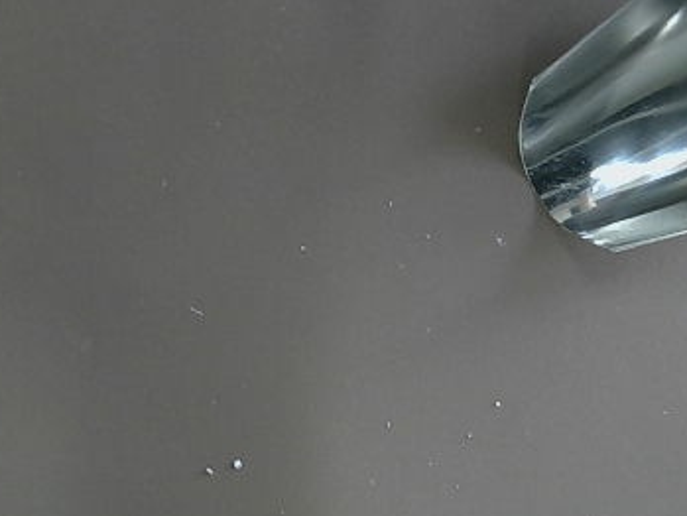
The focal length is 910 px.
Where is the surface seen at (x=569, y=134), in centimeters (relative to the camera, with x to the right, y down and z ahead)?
(8.3, -4.5, 32.8)

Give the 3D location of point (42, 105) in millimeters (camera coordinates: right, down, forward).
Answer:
(-112, -57, 357)

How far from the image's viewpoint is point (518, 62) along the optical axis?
1.124 ft

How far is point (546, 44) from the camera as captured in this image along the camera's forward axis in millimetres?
342

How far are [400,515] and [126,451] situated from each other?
10.7 centimetres

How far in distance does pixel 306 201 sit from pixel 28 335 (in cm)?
11.6

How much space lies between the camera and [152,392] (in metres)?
0.36

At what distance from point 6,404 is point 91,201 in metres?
0.08

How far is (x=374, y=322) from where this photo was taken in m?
0.35

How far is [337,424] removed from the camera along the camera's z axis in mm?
351

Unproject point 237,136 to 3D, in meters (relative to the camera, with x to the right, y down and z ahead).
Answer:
(-0.040, -0.046, 0.351)

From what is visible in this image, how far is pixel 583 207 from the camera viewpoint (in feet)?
1.09

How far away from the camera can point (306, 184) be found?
1.147 ft

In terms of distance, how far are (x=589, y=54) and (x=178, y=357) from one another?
0.624 ft

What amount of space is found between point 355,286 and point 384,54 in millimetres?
89

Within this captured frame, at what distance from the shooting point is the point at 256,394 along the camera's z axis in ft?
1.16

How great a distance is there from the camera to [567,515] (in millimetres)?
344

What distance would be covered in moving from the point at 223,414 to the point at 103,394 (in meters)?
0.05
